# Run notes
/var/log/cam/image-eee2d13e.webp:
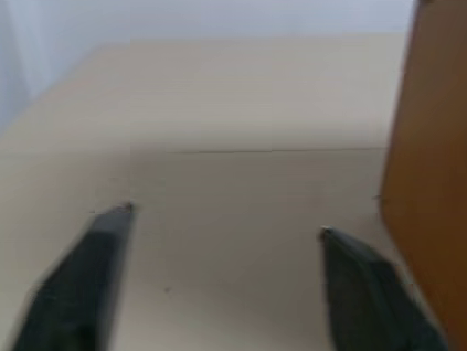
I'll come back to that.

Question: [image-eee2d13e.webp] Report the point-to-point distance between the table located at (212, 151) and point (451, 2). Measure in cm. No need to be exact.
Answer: ~20 cm

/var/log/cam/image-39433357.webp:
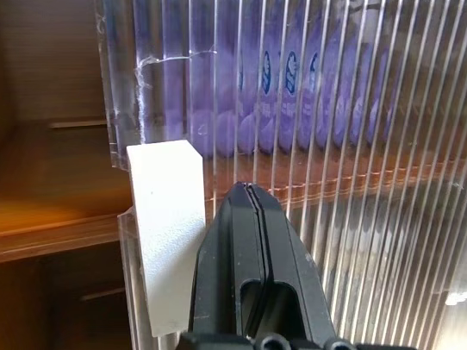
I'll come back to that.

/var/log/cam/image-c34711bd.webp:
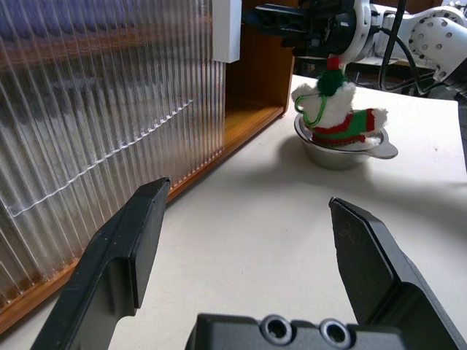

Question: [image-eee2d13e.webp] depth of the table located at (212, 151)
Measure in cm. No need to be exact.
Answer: ~34 cm

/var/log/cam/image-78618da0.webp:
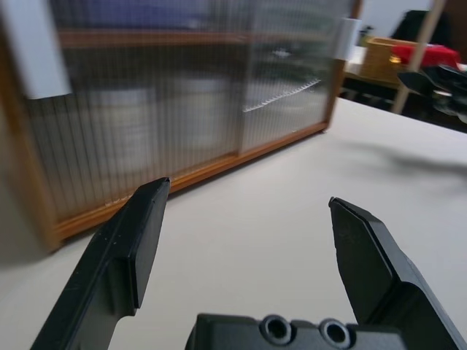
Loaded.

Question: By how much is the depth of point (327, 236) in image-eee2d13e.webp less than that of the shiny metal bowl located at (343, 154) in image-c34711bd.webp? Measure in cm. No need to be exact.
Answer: 24 cm

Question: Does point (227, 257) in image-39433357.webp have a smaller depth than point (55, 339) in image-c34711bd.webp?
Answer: No

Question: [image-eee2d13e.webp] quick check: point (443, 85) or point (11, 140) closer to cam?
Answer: Point (443, 85)

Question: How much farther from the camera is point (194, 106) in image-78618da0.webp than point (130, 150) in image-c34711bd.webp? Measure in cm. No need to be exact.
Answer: 6 cm

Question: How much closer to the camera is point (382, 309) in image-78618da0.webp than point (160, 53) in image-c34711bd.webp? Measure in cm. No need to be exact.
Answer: 15 cm

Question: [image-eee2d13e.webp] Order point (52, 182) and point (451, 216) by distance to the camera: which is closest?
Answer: Point (451, 216)

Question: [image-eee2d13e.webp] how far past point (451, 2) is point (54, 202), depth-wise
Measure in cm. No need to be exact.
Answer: ~10 cm

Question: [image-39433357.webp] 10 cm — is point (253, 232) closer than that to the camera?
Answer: Yes

